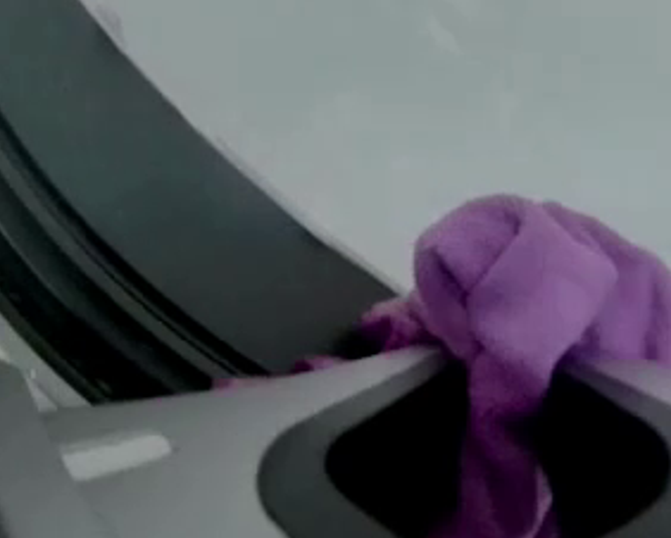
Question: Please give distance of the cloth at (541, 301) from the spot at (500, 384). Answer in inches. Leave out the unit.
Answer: 1.0

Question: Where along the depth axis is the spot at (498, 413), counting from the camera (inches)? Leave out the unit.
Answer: 3.5

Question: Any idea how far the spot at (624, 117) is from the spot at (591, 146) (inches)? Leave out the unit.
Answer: 0.6

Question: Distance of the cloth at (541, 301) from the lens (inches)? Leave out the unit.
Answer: 3.2

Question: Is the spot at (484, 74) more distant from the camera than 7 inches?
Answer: Nope

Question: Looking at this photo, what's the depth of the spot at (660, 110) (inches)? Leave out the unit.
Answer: 2.9

